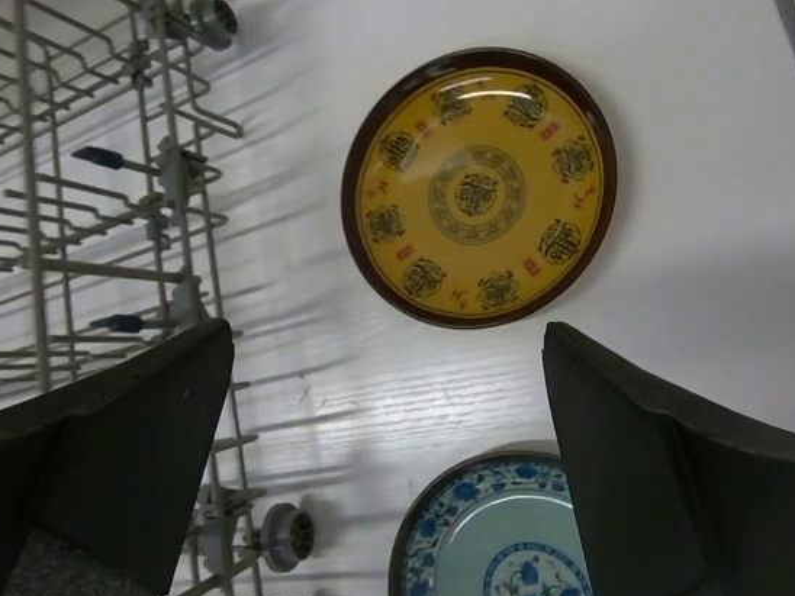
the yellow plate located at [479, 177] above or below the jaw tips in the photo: Above.
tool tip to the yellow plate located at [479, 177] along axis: 15.5 centimeters.
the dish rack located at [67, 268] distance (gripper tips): 16.2 centimeters.
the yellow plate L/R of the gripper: Right.
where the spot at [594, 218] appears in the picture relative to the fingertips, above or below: Above.
